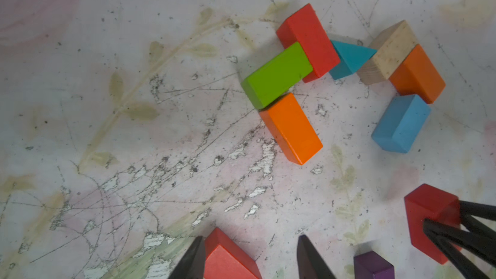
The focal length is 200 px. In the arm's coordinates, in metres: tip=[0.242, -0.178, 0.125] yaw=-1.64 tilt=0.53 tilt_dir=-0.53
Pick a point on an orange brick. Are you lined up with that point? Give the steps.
Orange brick: at (284, 118)
Where the gripper would land: (223, 187)
Offset right in the picture ≈ 0.053 m
Offset up in the picture ≈ 0.064 m
Picture right, in the arm's axes = (cos(yaw), sin(yaw)) = (cos(-1.64), sin(-1.64)) = (-0.069, -0.998)
Picture up, in the arm's axes = (-sin(yaw), cos(yaw)) = (0.998, -0.069)
Move = offset right × picture right + offset up × picture up = 0.053 × (-0.069, -0.998) + 0.064 × (0.998, -0.069) = (0.060, -0.057) m
Goal = tip + move = (0.242, -0.178) + (0.060, -0.057) = (0.302, -0.235) m
Distance to move = √(0.060² + (-0.057)²) = 0.083 m
Lined up (within 0.02 m)? 0.083 ≥ 0.02, so no
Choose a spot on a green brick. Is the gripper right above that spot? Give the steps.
Green brick: at (278, 75)
Where the gripper would land: (223, 187)
Offset right in the picture ≈ 0.047 m
Offset up in the picture ≈ 0.101 m
Picture right, in the arm's axes = (cos(yaw), sin(yaw)) = (cos(-1.64), sin(-1.64)) = (-0.069, -0.998)
Picture up, in the arm's axes = (-sin(yaw), cos(yaw)) = (0.998, -0.069)
Move = offset right × picture right + offset up × picture up = 0.047 × (-0.069, -0.998) + 0.101 × (0.998, -0.069) = (0.098, -0.054) m
Goal = tip + move = (0.242, -0.178) + (0.098, -0.054) = (0.340, -0.232) m
Distance to move = √(0.098² + (-0.054)²) = 0.112 m
Lined up (within 0.02 m)? 0.112 ≥ 0.02, so no
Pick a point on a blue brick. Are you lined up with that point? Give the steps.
Blue brick: at (403, 119)
Where the gripper would land: (223, 187)
Offset right in the picture ≈ 0.194 m
Offset up in the picture ≈ 0.065 m
Picture right, in the arm's axes = (cos(yaw), sin(yaw)) = (cos(-1.64), sin(-1.64)) = (-0.069, -0.998)
Picture up, in the arm's axes = (-sin(yaw), cos(yaw)) = (0.998, -0.069)
Move = offset right × picture right + offset up × picture up = 0.194 × (-0.069, -0.998) + 0.065 × (0.998, -0.069) = (0.051, -0.198) m
Goal = tip + move = (0.242, -0.178) + (0.051, -0.198) = (0.293, -0.376) m
Distance to move = √(0.051² + (-0.198)²) = 0.204 m
Lined up (within 0.02 m)? 0.204 ≥ 0.02, so no
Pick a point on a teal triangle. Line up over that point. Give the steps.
Teal triangle: at (355, 55)
Where the gripper would land: (223, 187)
Offset right in the picture ≈ 0.128 m
Offset up in the picture ≈ 0.124 m
Picture right, in the arm's axes = (cos(yaw), sin(yaw)) = (cos(-1.64), sin(-1.64)) = (-0.069, -0.998)
Picture up, in the arm's axes = (-sin(yaw), cos(yaw)) = (0.998, -0.069)
Move = offset right × picture right + offset up × picture up = 0.128 × (-0.069, -0.998) + 0.124 × (0.998, -0.069) = (0.115, -0.136) m
Goal = tip + move = (0.242, -0.178) + (0.115, -0.136) = (0.357, -0.314) m
Distance to move = √(0.115² + (-0.136)²) = 0.178 m
Lined up to begin with (within 0.02 m)? 0.178 ≥ 0.02, so no
